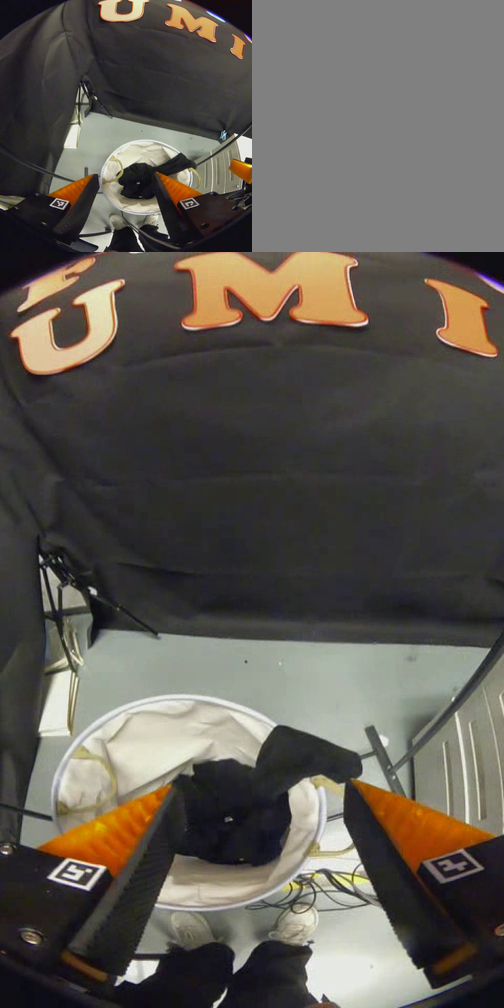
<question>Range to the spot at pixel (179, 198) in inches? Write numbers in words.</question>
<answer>Three inches</answer>
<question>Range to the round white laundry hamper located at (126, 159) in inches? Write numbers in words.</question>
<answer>Twenty-two inches</answer>
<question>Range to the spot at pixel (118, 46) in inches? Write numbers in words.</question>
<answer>Twenty-five inches</answer>
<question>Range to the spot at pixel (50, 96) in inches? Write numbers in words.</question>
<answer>Twenty-six inches</answer>
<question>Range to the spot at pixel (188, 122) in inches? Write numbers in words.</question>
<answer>Forty-one inches</answer>
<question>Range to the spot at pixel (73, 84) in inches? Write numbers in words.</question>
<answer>Thirty-two inches</answer>
